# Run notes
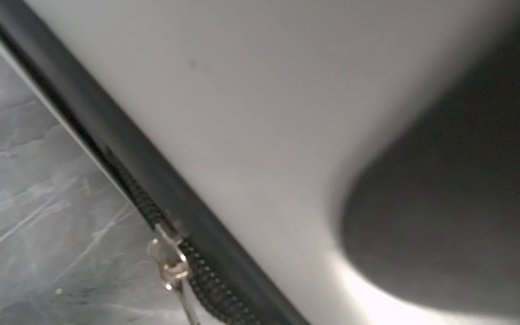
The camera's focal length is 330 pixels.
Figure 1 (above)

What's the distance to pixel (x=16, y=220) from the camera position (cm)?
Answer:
approximately 17.5 cm
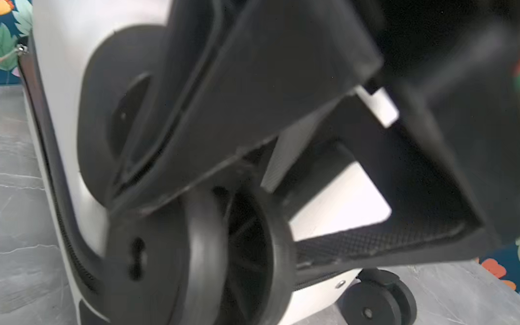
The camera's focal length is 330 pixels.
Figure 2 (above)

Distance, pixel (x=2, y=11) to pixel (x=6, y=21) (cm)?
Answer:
approximately 1.3 cm
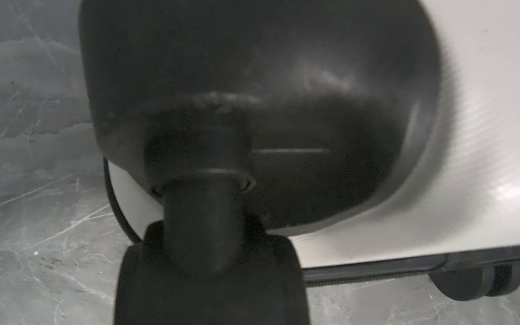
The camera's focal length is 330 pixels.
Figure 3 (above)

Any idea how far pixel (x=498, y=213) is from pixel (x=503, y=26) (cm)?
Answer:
approximately 4.0 cm
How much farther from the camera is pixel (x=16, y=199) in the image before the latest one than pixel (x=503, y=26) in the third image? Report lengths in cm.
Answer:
22.0 cm
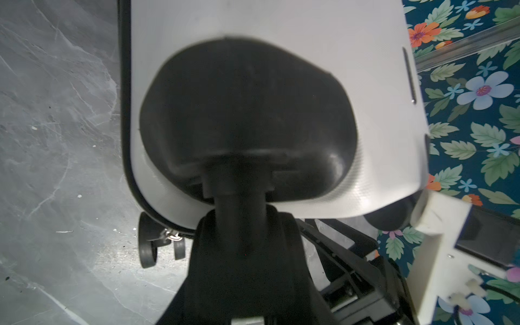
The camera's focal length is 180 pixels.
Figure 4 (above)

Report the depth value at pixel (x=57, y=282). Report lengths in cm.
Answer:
approximately 26.7 cm
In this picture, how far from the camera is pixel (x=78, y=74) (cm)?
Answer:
approximately 27.2 cm
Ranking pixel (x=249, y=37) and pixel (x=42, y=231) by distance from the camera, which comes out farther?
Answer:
pixel (x=42, y=231)
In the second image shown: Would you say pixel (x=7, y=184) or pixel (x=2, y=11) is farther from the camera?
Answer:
pixel (x=2, y=11)
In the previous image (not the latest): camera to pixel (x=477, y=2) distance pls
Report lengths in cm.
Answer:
approximately 7.9 cm
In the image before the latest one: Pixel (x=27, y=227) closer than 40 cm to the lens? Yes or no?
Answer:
yes
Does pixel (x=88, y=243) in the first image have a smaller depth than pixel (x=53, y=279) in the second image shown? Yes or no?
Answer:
yes
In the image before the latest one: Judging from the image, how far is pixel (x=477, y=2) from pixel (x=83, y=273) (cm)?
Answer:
approximately 27.2 cm
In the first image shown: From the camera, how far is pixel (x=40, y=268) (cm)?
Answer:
approximately 16.8 cm
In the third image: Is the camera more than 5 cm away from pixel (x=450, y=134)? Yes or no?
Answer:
yes
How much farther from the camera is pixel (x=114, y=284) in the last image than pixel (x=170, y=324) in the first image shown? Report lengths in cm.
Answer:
12.2 cm
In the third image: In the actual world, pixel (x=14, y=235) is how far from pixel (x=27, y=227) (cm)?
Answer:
approximately 1.1 cm
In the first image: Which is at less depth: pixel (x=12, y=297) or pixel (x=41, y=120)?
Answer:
pixel (x=12, y=297)
